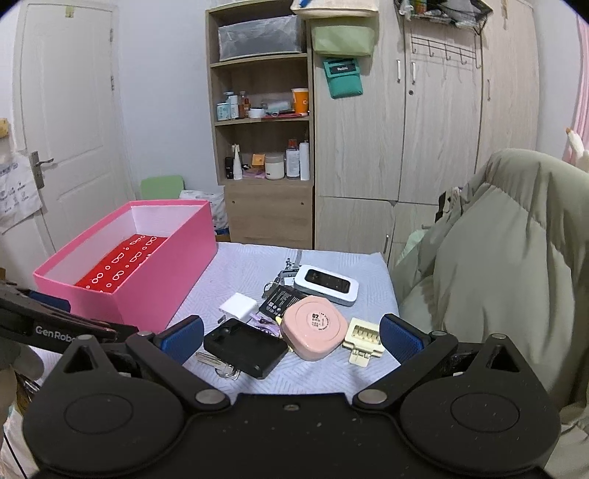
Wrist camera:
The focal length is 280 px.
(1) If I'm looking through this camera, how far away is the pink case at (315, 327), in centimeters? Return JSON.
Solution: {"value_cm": 31.1}
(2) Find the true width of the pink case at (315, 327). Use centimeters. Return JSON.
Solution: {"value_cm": 7.4}
